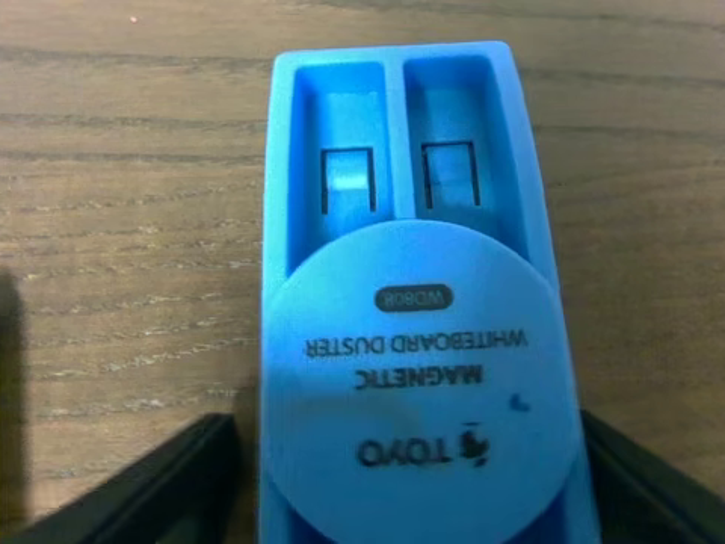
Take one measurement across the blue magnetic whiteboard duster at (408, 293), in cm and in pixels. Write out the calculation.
True size ≈ 4.9 cm
Opposite edges: (263, 293), (558, 293)
Size in pixels = 558 − 263 = 295 px
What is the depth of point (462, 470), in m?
0.070
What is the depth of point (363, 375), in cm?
7.5
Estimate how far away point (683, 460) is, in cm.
10.0
